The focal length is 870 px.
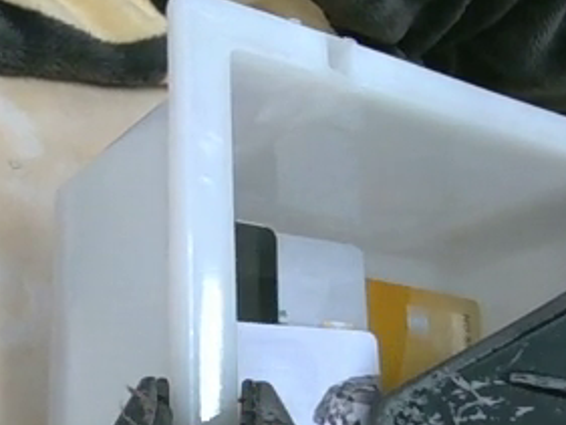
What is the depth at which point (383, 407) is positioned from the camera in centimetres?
20.4

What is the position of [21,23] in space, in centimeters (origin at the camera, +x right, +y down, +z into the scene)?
(-7.9, -5.7, 26.1)

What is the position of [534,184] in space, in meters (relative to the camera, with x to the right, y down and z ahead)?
(0.065, -0.007, 0.235)

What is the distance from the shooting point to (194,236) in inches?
5.80

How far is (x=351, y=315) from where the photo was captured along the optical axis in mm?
234

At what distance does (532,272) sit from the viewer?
0.860 feet

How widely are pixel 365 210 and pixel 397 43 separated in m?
0.160

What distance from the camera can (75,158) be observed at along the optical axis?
0.248 m

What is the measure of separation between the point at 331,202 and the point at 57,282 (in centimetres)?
7.3

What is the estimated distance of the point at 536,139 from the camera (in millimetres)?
221

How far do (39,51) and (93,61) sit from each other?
0.018 meters

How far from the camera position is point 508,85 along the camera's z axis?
0.414 meters

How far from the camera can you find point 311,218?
0.761ft

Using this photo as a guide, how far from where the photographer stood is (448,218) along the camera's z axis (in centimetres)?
24.4

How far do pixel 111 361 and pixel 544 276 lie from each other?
0.466 ft

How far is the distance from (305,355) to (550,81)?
256 mm

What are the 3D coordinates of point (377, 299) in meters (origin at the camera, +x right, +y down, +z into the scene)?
(0.026, 0.024, 0.245)
